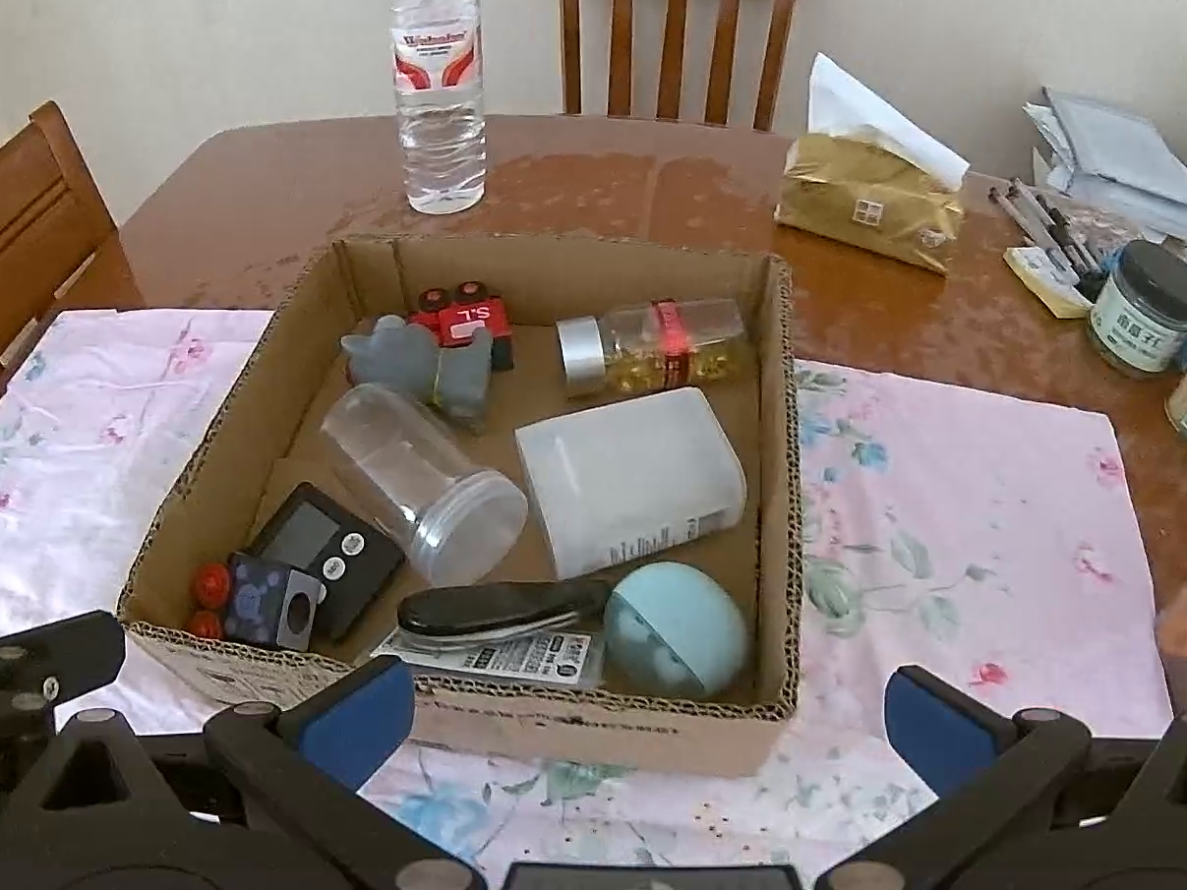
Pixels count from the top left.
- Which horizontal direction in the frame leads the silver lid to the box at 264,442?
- left
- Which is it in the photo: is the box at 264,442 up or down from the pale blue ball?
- up
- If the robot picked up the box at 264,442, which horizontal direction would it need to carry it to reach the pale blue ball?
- right
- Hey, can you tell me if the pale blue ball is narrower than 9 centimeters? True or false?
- true
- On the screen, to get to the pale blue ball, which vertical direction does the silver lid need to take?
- down
